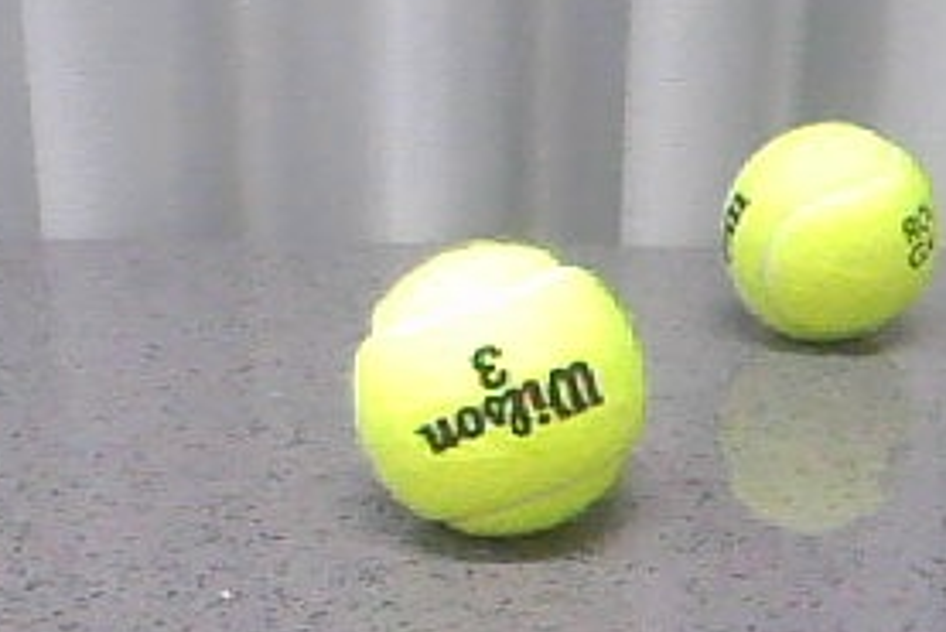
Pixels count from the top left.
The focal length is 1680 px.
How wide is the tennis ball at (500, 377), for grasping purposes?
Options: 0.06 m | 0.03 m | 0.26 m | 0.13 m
0.06 m

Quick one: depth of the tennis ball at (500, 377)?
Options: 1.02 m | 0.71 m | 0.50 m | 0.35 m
0.35 m

